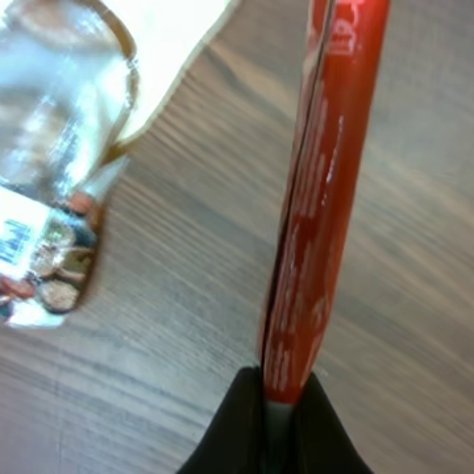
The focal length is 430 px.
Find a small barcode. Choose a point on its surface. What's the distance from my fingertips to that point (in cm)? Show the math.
Where the fingertips would meet: at (282, 391), depth ≈ 9.5 cm
Small barcode: at (16, 236), depth ≈ 20.3 cm
Ahead = object depth - fingertip depth = 20.3 - 9.5 = 10.8 cm
Right of the fingertips ≈ -12.8 cm
Down from the fingertips ≈ -3.4 cm
Distance = sqrt(ahead^2 + right^2 + down^2) = sqrt(10.8^2 + (-12.8)^2 + (-3.4)^2) = 17.1 cm
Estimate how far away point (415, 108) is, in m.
0.21
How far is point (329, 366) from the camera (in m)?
0.23
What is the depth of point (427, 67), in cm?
20.9
